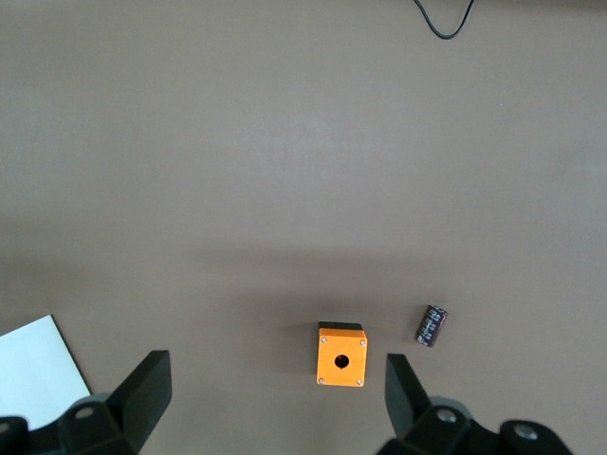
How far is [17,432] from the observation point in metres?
0.098

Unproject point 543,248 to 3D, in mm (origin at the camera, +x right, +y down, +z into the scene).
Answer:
(389, 33, 595)

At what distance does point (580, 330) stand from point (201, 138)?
70.1 cm

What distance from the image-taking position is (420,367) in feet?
2.029

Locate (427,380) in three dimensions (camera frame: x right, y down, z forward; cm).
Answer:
(20.6, 25.8, 62.0)

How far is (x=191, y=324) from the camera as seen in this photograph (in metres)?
0.614

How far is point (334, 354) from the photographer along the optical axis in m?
0.558

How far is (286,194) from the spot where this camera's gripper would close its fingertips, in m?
0.442

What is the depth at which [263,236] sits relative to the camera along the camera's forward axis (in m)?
0.597

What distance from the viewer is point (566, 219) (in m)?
0.590

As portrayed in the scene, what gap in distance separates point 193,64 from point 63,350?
1.682ft

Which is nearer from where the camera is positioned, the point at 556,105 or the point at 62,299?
the point at 556,105

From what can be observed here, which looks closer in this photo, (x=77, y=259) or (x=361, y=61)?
(x=361, y=61)

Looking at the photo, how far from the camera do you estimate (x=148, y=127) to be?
1.903ft

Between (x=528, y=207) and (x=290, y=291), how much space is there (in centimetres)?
41.0

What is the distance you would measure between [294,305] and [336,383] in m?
0.137

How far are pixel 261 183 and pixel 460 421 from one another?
516 millimetres

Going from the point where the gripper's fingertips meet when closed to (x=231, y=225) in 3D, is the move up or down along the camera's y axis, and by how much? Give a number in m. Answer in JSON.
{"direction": "up", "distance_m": 0.066}

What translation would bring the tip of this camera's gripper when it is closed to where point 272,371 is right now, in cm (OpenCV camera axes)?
(-4.6, 18.2, 45.7)

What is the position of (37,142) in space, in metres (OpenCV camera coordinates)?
(-0.431, -0.139, 0.584)

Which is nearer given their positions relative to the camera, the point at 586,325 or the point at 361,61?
the point at 361,61

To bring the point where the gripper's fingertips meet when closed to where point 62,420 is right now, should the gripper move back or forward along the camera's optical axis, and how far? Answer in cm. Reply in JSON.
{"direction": "back", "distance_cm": 5.7}

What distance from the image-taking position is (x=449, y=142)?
579 mm

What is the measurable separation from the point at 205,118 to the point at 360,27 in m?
0.279

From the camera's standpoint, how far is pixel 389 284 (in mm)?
604
